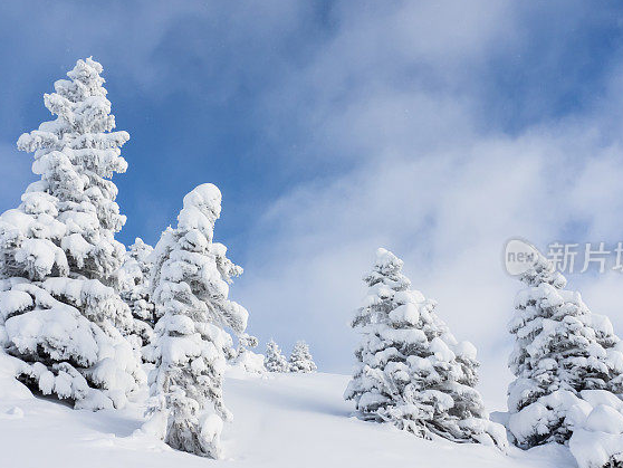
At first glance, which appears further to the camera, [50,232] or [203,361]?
[50,232]

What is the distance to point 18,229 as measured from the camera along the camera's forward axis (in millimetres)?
11891

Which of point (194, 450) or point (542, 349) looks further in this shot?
point (542, 349)

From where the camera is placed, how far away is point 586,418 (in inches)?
517

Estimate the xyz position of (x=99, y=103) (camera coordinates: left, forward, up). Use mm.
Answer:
(7120, 15160, 4371)

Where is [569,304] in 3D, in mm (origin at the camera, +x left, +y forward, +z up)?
(-9475, 16368, -2599)

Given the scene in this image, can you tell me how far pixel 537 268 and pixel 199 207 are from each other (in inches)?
533

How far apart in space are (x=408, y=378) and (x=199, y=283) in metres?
7.87

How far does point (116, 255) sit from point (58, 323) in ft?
8.62

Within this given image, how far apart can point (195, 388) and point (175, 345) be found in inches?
42.8

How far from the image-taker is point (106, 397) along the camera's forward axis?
36.8ft

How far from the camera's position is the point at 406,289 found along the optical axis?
1705cm

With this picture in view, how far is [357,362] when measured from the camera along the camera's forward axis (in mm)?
16558

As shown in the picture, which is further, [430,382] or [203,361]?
[430,382]

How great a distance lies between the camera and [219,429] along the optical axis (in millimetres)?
8553

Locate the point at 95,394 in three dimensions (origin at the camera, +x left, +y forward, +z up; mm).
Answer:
(5541, 11166, -4129)

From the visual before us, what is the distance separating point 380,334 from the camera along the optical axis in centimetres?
1621

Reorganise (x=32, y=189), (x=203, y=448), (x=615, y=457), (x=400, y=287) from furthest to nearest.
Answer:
(x=400, y=287)
(x=32, y=189)
(x=615, y=457)
(x=203, y=448)

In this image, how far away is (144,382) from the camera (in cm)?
1346

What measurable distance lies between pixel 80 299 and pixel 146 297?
8816mm

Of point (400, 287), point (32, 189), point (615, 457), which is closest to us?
point (615, 457)

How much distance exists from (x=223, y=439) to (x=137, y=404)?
11.8 ft

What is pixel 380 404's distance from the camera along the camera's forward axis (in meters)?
14.9
